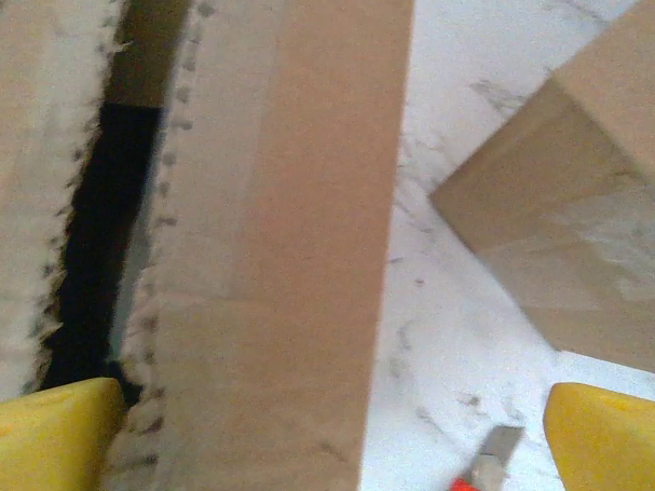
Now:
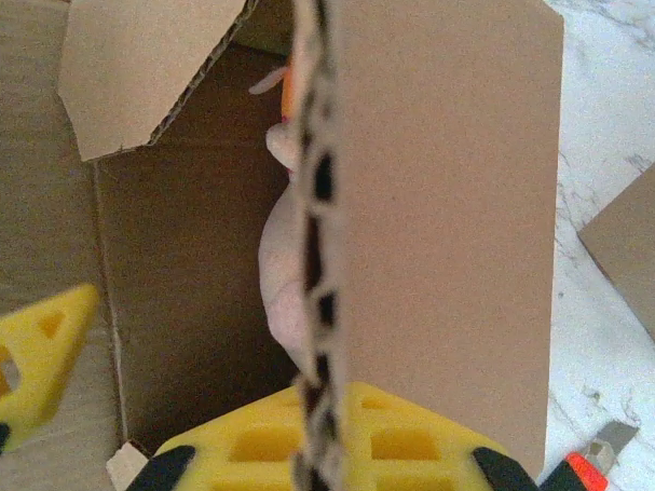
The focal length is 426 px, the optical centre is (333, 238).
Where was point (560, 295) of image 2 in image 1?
[419, 282]
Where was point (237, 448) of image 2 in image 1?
on the gripper
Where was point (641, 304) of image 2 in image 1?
[513, 282]
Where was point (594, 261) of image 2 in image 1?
[453, 230]
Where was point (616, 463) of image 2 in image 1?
[505, 476]
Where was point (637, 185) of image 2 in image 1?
[495, 143]
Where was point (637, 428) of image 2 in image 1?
[522, 428]
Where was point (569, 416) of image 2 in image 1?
[449, 434]
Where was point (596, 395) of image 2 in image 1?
[475, 401]
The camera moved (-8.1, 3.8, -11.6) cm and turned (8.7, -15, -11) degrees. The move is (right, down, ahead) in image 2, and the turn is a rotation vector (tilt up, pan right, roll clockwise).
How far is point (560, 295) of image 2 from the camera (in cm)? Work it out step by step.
Same point in image 1: (419, 282)
Lens distortion: small
With the camera's turn undone = (419, 282) rotated by (-8.7, 15, 11) degrees = (531, 386)
Disparity in y = 386 - 295 = 91 px
Pixels from centre = 386 - 238 = 148 px
Depth = (focal length * move down - pixels from centre * move ahead) / disparity = (426 * 3.8 - 148 * (-11.6)) / 91 = (1618.8 - (-1716.8)) / 91 = 3335.6 / 91 = 36.7 cm
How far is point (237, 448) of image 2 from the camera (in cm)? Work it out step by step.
Same point in image 1: it moves with the camera, so can't triangulate
Depth: about 7.1 cm
